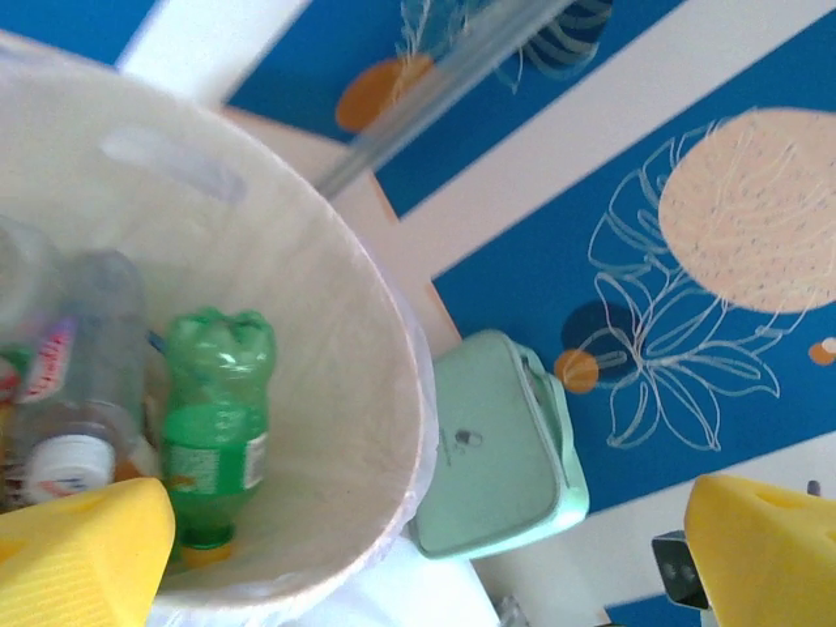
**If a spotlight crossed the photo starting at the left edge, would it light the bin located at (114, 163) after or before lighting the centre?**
before

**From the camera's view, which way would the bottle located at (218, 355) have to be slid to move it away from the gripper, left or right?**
left

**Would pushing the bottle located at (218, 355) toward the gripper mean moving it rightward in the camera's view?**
yes

